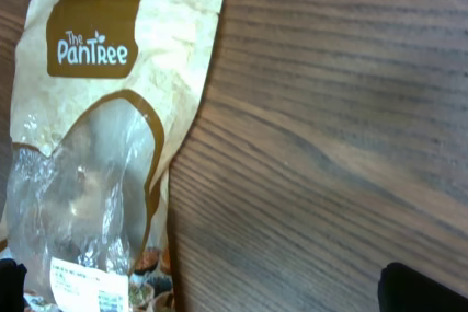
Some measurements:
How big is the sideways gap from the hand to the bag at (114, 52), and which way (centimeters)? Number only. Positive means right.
-5
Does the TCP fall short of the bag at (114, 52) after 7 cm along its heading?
yes
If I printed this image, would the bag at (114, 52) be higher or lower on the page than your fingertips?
higher
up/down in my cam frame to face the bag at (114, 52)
up
